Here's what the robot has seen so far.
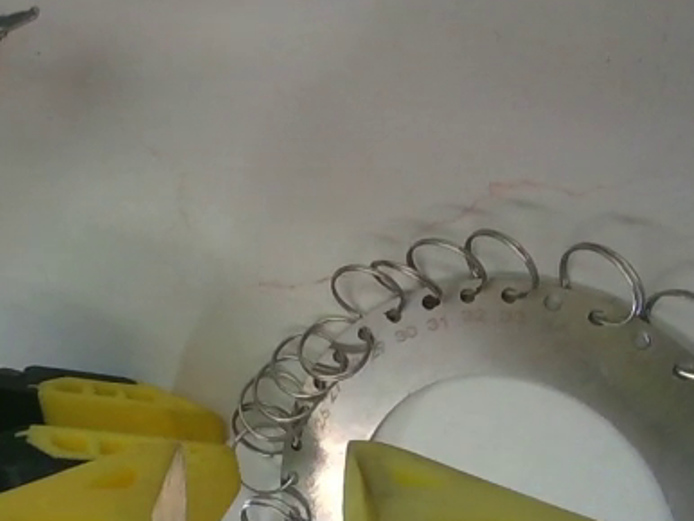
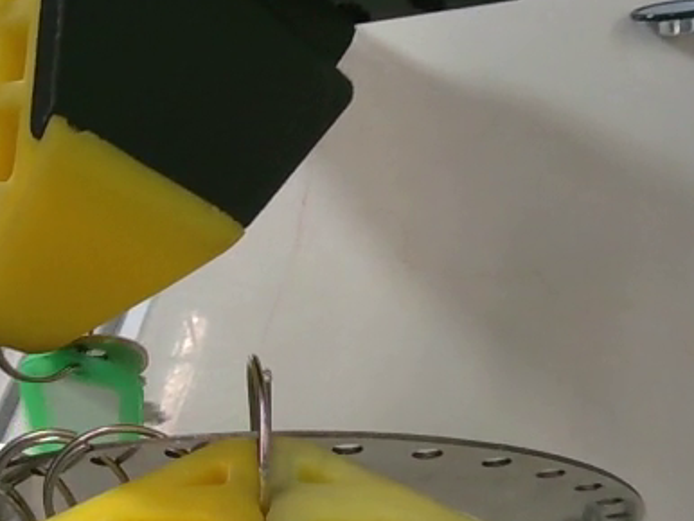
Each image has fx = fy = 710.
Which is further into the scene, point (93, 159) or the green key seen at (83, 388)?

the green key seen at (83, 388)

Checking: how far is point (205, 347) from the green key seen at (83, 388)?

about 191mm

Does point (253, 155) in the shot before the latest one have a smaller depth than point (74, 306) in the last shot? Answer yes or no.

no

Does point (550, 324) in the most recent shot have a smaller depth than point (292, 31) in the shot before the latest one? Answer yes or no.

no

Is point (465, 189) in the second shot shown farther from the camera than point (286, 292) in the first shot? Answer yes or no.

yes

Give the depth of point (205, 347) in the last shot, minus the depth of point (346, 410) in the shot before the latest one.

77mm

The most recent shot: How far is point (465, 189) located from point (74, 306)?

about 266mm

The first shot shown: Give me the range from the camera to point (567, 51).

about 193mm

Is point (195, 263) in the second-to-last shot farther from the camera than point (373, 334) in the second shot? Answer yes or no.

no

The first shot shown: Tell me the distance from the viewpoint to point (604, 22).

about 190mm

